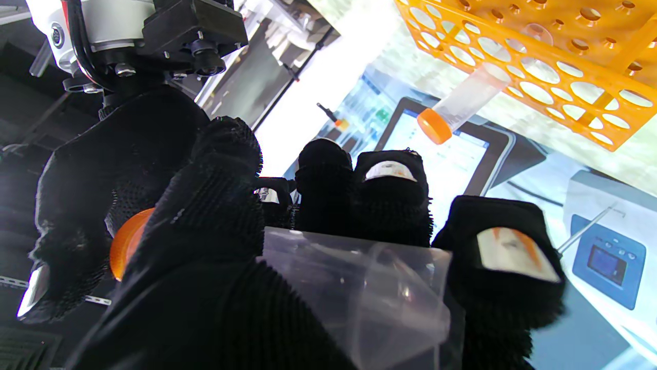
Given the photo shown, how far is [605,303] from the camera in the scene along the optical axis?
0.435m

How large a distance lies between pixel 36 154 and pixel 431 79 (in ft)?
11.304

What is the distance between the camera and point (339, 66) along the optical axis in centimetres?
122.8

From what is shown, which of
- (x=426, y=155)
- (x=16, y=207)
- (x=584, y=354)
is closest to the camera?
(x=584, y=354)

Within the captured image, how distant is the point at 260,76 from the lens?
1876 millimetres

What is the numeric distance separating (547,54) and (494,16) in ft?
0.367

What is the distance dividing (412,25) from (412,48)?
0.277 m

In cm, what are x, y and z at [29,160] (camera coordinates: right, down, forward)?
(-265.5, -21.2, 247.1)

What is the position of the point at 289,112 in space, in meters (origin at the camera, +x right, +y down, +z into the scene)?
(-0.170, -0.340, 1.342)

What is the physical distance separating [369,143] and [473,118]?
0.332 m

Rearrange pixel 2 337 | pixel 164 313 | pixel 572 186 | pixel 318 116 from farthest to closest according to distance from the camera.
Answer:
pixel 2 337
pixel 318 116
pixel 572 186
pixel 164 313

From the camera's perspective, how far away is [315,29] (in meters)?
1.648

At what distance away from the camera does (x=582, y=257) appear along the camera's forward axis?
480 mm

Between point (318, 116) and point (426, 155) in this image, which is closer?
point (426, 155)

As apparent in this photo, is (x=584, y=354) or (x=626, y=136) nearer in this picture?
(x=626, y=136)

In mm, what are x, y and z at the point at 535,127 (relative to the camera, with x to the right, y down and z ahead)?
(337, -91, 447)

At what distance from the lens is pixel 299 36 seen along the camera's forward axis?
1.727 meters

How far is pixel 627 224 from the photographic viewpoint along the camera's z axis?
0.459 metres

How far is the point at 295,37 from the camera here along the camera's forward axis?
70.77 inches

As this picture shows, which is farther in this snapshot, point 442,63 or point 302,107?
point 302,107

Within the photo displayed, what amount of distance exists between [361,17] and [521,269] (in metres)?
0.639

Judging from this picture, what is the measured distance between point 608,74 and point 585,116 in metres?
0.070

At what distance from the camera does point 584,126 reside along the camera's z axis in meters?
0.220
